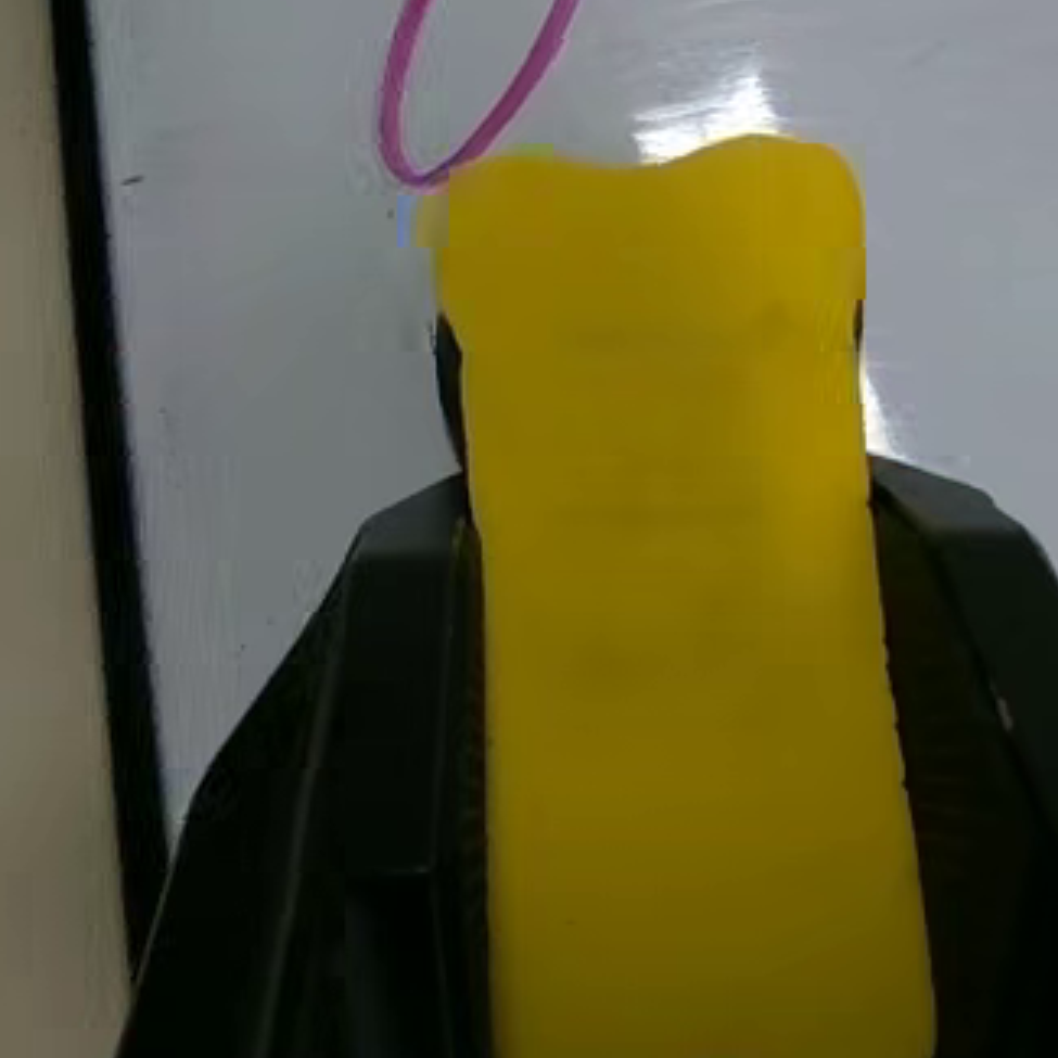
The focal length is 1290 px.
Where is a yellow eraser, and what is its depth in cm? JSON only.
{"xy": [701, 841], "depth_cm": 7.5}
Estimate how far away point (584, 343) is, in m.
0.088
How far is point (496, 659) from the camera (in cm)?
7.9
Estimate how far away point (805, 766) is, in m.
0.077
